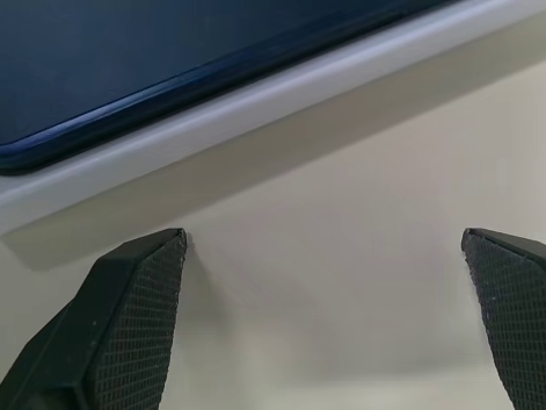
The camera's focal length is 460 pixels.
Query: Depth of pixel (421, 50) from the viewer (centimetres)?
Result: 10.5
Query: Is pixel (490, 98) nearer the camera than pixel (20, 60), or is it the reverse?
Result: pixel (20, 60)
Query: Estimate, in the real 3D scene, the distance from pixel (285, 264) to pixel (201, 20). (Unit: centimetres)
Result: 5.5
Query: Report the depth value at pixel (201, 20). (Unit: centimetres)
Result: 9.0
